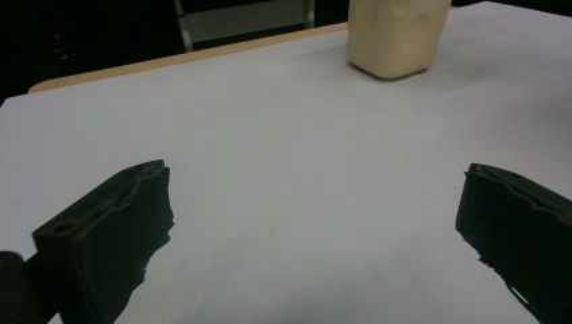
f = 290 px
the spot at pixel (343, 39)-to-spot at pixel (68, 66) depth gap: 943 mm
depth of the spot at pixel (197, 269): 162 mm
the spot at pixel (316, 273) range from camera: 158 mm
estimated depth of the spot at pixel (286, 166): 224 mm
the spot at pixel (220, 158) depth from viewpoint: 235 mm
